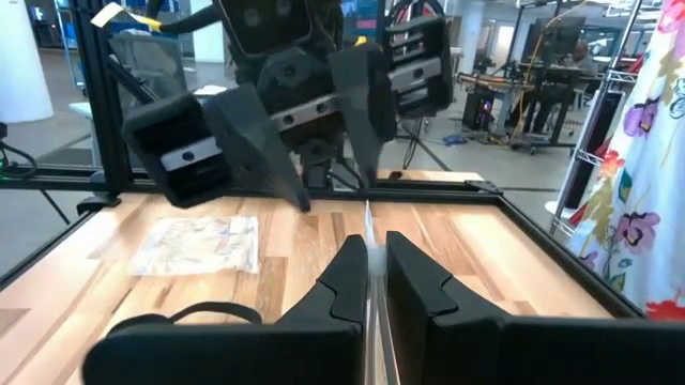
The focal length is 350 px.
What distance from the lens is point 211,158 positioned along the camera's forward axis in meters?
0.206

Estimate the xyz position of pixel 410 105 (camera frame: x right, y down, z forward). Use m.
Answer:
(0.044, -0.055, 0.218)

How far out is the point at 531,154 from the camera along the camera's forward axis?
12.996ft

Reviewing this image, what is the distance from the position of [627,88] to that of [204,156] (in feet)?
5.908

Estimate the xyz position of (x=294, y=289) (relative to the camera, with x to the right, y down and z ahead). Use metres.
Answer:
(-0.056, 0.120, 0.431)

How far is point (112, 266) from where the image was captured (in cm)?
44.5

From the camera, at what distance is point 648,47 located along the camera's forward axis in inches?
46.93

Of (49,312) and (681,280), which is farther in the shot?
(681,280)

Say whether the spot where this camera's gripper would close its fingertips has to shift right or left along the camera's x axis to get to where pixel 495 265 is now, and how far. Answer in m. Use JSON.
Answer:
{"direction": "right", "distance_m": 0.216}

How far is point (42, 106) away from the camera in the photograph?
3.485 meters

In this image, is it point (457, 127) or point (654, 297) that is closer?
point (654, 297)

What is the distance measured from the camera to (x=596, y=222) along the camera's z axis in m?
1.345

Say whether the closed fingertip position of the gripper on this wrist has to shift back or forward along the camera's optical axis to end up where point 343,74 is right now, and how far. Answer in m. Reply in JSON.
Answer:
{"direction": "forward", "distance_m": 0.069}

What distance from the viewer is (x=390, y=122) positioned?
200mm

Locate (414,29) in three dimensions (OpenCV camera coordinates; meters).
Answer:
(0.041, -0.089, 0.190)

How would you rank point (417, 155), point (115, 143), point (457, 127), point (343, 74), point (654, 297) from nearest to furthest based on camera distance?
1. point (343, 74)
2. point (115, 143)
3. point (654, 297)
4. point (417, 155)
5. point (457, 127)

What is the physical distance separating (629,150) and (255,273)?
1408mm

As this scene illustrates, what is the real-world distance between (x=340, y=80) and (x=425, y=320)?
0.461 ft

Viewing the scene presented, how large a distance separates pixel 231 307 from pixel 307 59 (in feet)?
0.971

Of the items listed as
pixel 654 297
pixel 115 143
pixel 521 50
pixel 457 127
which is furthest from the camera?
pixel 457 127

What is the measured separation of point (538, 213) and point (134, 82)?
2.721 m

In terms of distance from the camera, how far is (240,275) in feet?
1.473

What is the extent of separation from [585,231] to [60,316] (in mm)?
1647

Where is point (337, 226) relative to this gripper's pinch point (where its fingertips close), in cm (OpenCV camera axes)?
(-1.4, 3.8, 47.2)

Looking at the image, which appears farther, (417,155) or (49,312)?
(417,155)

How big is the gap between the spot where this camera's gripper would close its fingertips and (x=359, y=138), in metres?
0.063

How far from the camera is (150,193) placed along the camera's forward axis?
2.107ft
